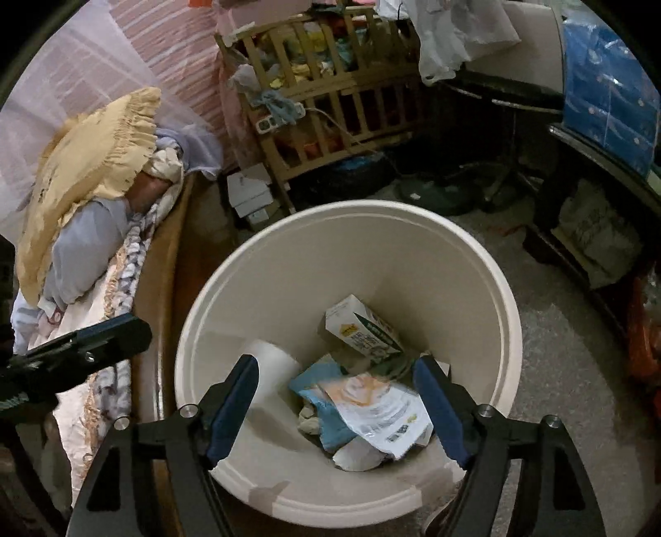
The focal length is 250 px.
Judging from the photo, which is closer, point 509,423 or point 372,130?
point 509,423

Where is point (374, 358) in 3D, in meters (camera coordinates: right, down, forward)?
(0.063, 0.097, 0.370)

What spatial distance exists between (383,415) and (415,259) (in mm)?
170

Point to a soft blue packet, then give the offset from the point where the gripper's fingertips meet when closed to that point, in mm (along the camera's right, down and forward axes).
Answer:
(330,421), offset (-3, 121, 155)

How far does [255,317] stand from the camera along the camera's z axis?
276 millimetres

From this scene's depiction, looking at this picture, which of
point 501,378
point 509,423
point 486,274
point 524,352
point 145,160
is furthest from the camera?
point 524,352

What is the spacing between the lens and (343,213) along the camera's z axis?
9.71 inches

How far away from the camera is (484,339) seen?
0.547ft

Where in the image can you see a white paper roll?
(272,368)

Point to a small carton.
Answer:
(363, 326)

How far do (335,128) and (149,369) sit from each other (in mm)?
956

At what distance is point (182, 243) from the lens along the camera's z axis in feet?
1.163

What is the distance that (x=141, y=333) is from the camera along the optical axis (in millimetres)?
105

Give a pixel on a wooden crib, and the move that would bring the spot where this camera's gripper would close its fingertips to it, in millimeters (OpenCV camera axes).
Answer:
(330, 103), offset (-8, -720, 608)

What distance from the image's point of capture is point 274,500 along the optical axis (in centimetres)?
10.8

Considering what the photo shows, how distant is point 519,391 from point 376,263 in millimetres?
506

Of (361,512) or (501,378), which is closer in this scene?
(361,512)

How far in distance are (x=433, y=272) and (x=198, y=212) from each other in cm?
51.4

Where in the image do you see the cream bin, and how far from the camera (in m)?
[289,264], 0.276 m

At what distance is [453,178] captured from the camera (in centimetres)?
91.4

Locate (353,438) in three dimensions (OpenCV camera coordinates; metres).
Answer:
(0.025, 0.175, 0.272)

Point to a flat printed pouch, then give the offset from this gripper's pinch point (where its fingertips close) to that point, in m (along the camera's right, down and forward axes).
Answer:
(380, 413), offset (0.051, 0.096, 0.127)

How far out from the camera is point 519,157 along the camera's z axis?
71.9cm
